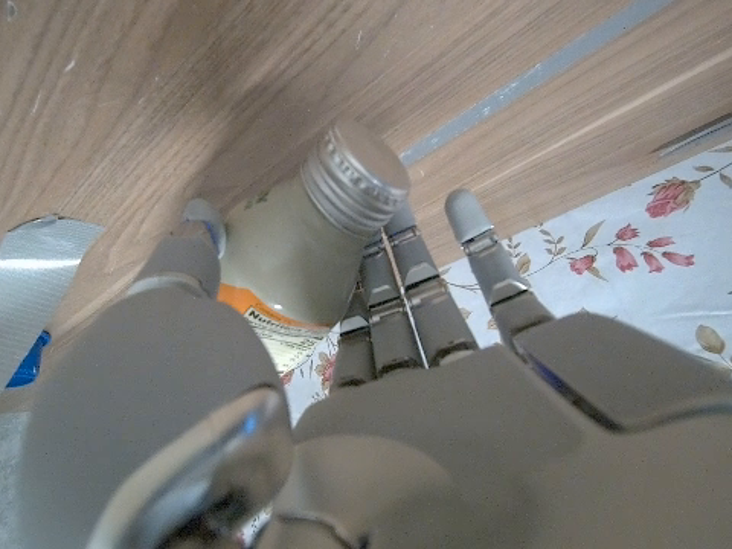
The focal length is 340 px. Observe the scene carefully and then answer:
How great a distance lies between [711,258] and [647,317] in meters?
0.077

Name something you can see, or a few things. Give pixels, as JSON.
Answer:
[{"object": "silver cap", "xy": [354, 168]}, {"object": "bottle", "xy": [293, 260]}]

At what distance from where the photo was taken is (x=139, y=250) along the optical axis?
0.885ft

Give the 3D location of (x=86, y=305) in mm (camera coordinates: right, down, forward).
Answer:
(-298, 30, 323)

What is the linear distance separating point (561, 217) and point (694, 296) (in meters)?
0.143

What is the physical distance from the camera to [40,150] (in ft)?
0.544

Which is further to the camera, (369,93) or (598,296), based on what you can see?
(598,296)

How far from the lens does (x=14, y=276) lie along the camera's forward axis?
24.6 centimetres

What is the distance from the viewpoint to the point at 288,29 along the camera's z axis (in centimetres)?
16.0

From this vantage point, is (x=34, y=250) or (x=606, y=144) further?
(x=606, y=144)

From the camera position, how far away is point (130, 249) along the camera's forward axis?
26.4 cm

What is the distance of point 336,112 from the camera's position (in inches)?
8.34

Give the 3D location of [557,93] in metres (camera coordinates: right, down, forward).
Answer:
(0.132, -0.117, 0.262)

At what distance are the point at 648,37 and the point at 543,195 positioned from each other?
17.1 centimetres

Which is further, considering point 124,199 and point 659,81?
point 659,81

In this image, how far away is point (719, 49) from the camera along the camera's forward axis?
275 millimetres

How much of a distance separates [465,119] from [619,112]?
0.142 meters

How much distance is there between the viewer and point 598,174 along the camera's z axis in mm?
396
